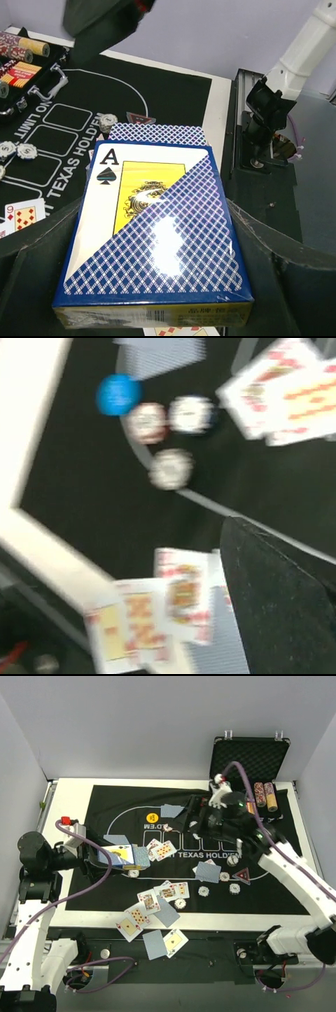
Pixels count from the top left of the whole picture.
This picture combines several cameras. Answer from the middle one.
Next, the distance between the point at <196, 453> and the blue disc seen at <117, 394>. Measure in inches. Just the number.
5.0
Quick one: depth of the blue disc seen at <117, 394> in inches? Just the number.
20.3
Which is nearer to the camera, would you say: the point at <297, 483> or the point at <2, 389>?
point at <297, 483>
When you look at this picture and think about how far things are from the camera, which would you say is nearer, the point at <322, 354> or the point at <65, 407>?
point at <322, 354>
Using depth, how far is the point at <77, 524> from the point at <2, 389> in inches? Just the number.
10.4
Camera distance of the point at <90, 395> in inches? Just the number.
21.7
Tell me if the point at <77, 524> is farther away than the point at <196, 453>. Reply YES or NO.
YES
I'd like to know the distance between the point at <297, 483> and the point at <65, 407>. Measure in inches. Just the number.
12.4
